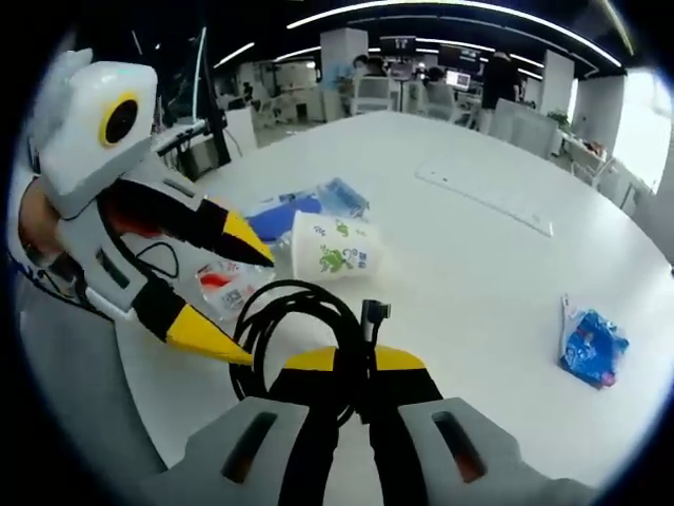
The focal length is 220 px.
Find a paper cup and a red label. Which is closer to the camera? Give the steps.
Paper cup: at (335, 248), depth ≈ 19.9 cm
Red label: at (218, 283), depth ≈ 17.2 cm
Depths: 17.2 < 19.9
Answer: red label
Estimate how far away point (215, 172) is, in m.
0.49
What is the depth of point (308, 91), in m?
3.57
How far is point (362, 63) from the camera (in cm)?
254.6
